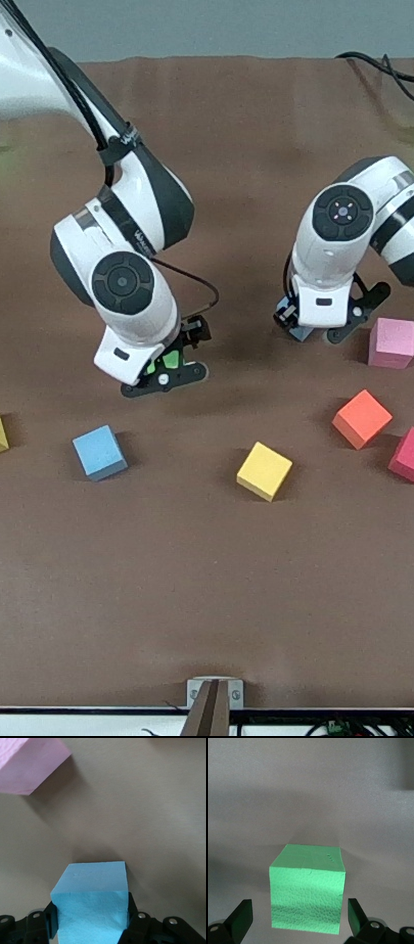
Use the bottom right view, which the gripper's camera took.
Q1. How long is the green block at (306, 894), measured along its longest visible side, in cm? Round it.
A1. Roughly 8 cm.

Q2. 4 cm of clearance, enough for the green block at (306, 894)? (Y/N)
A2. N

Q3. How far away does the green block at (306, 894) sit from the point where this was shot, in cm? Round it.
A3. It's 13 cm away.

